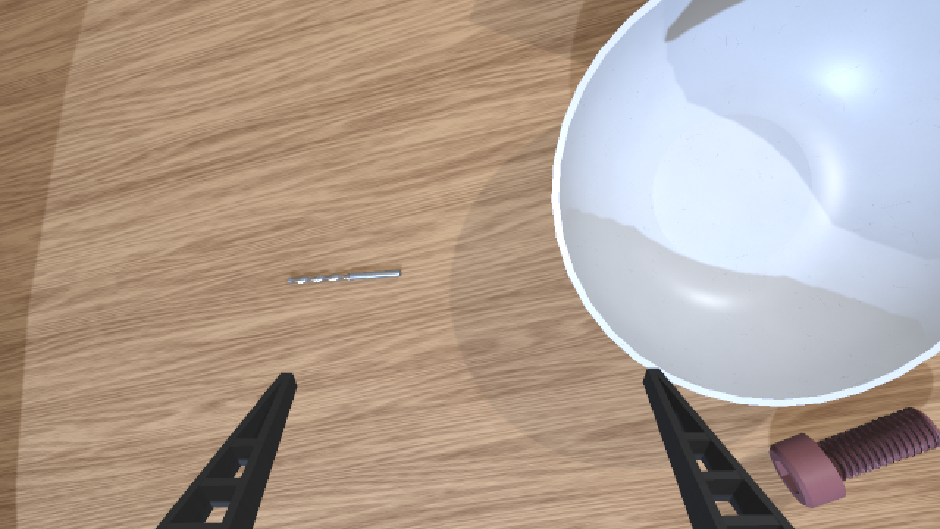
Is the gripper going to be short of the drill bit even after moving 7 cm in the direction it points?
Yes
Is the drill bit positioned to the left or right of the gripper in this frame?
Left
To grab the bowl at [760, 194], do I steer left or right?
Right
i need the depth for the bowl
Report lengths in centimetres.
23 cm
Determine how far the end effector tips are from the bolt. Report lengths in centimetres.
21 cm
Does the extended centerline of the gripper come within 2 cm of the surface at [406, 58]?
No
